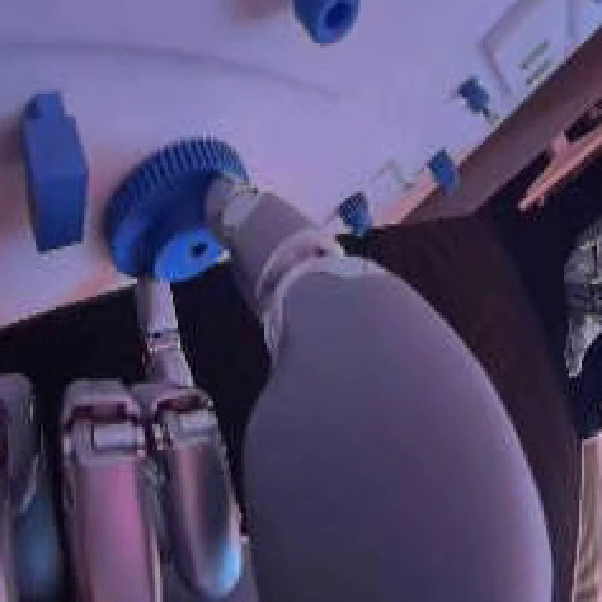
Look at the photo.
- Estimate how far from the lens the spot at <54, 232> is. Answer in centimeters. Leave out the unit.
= 6.8
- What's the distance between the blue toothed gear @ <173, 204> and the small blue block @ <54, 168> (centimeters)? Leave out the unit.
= 5.9
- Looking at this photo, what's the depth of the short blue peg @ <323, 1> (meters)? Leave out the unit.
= 0.065
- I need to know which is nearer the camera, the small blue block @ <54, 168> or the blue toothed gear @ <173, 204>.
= small blue block
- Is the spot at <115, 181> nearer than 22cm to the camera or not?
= yep
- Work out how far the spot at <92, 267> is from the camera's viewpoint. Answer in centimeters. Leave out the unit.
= 13.1
